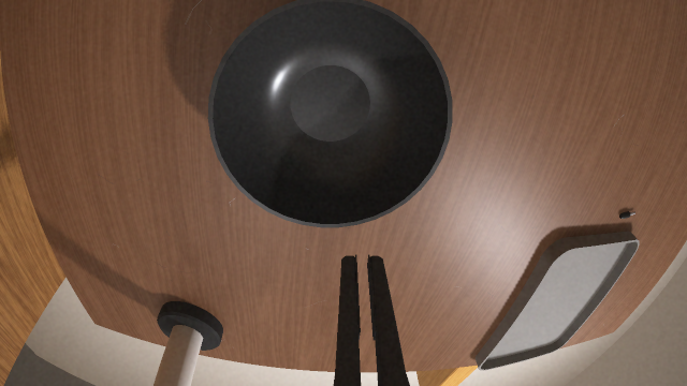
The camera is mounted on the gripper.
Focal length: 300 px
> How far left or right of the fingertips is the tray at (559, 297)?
For the tray at (559, 297): 31.8 centimetres to the right.
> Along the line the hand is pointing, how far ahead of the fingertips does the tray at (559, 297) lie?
Around 12.6 centimetres forward.
